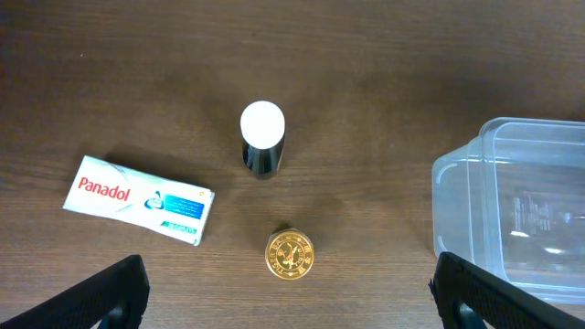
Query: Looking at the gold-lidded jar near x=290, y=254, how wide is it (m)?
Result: 0.040 m
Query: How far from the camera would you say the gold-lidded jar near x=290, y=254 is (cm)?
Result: 24.2 cm
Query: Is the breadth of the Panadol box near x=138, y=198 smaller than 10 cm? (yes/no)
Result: yes
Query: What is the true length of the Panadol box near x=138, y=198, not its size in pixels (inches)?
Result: 4.8 in
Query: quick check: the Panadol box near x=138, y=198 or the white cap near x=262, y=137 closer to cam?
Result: the white cap
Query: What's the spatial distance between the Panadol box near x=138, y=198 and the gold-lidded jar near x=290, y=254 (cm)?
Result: 14.2 cm
